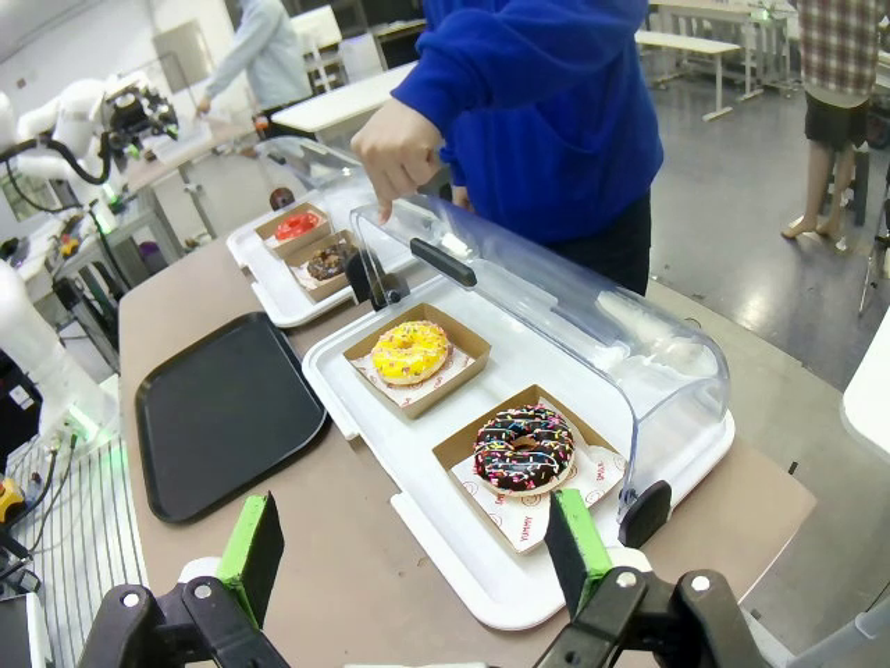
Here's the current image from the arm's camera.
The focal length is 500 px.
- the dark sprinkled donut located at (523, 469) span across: 0.09 meters
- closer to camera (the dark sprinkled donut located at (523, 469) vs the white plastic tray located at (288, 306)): the dark sprinkled donut
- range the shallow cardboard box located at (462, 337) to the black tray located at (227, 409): 0.34 meters
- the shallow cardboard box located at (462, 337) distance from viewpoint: 0.60 meters
